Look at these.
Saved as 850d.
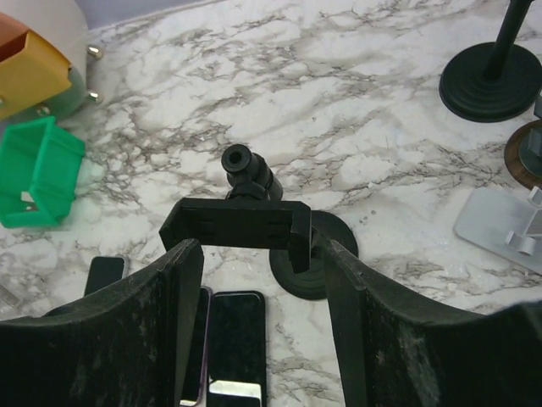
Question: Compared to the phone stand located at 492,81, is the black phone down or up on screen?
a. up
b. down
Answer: b.

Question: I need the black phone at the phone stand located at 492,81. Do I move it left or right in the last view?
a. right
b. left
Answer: a.

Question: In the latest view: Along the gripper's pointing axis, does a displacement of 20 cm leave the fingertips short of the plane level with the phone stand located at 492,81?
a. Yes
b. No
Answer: a.

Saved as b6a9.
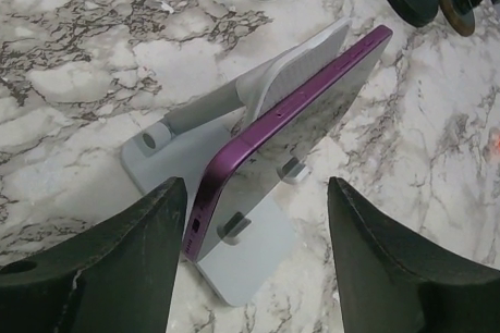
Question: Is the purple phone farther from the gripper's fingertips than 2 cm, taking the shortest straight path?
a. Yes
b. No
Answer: b.

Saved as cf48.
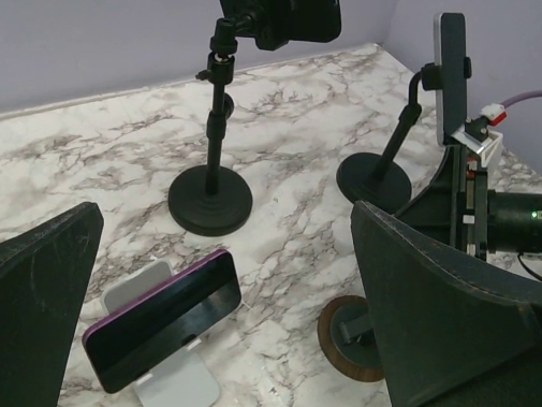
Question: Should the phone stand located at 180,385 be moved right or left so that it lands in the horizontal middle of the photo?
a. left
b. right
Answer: b.

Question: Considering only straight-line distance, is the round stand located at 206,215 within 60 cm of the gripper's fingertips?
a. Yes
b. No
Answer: a.

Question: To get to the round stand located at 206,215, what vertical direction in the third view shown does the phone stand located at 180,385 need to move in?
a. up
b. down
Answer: a.

